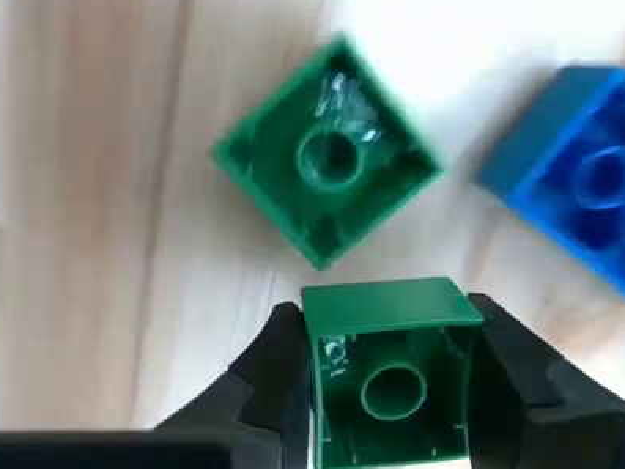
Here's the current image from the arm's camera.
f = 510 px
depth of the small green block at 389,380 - 0.092 m
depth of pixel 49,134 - 0.108 m
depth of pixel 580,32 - 0.112 m
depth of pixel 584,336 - 0.140 m
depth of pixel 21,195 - 0.112 m
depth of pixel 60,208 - 0.114 m
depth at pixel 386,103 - 0.090 m
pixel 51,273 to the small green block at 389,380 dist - 0.082 m
